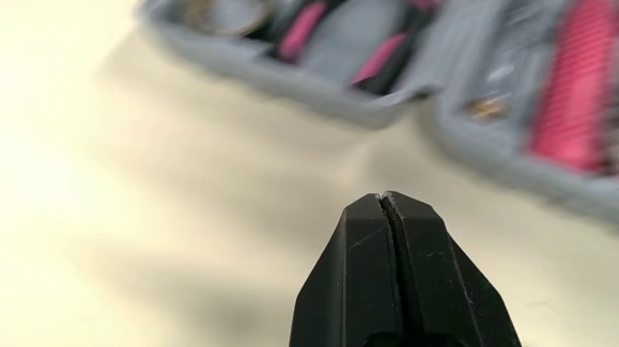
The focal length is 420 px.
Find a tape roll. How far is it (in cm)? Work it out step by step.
Pixel: (198, 1)
Opposite edges: (181, 4), (275, 7)
Apparent size = sqrt((275 - 181)^2 + (7 - 4)^2) = 94 px
Actual size ≈ 4.1 cm
Depth = focal length * actual size / apparent size = 420 * 4.1 / 94 = 18.3 cm
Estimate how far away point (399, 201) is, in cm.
8.6
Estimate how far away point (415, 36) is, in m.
0.17
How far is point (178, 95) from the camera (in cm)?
17.4
